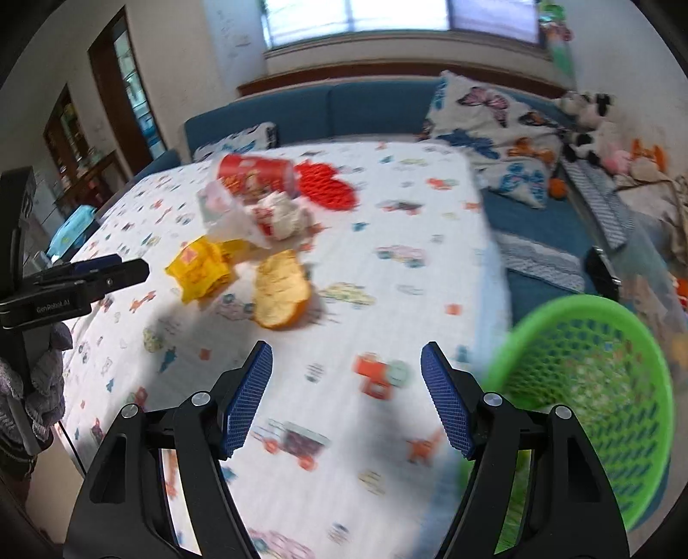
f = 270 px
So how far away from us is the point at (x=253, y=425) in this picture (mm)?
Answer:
Estimated at 171 mm.
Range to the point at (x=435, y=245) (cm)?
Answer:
Close to 27.0 cm.
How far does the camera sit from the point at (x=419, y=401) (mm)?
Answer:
Roughly 170 mm.
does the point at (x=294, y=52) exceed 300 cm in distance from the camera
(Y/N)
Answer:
N
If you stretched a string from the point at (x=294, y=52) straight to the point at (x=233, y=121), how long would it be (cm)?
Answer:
About 82.9 cm.
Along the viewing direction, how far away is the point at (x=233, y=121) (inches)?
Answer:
I'd estimate 48.5 in.
